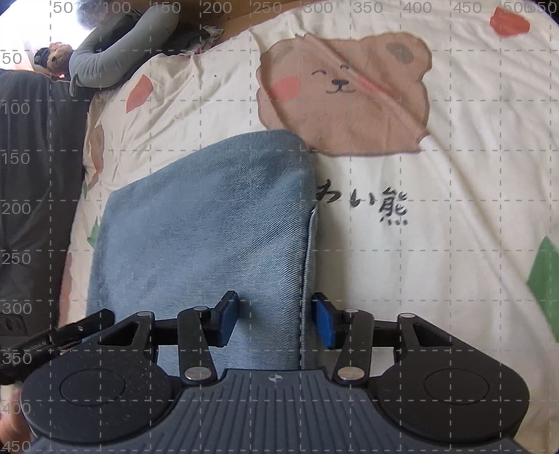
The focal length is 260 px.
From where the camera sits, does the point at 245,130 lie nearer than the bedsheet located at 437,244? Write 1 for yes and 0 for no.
0
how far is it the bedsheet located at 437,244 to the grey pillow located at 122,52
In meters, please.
about 0.592 metres
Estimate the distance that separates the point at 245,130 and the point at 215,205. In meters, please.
about 0.136 metres
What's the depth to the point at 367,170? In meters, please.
about 0.173 metres
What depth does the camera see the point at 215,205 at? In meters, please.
about 0.146 metres
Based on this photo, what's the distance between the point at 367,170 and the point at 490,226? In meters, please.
about 0.093 metres
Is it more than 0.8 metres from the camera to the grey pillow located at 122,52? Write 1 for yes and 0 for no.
0
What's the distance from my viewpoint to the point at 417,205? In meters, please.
about 0.149 metres
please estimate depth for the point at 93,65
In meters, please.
about 0.345 metres
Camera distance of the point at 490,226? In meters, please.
about 0.121 metres
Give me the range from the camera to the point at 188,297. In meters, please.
about 0.144 metres
